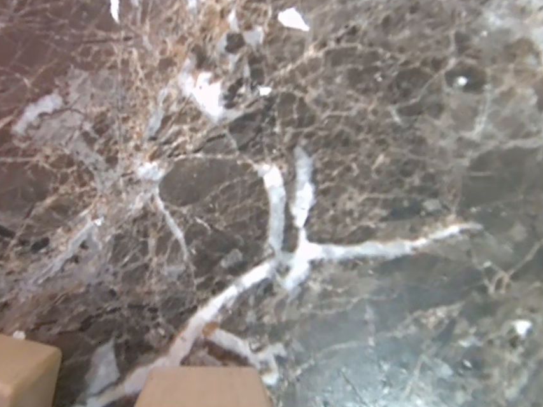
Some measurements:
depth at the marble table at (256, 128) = 117 millimeters
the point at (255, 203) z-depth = 116 millimeters
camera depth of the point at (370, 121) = 121 millimeters
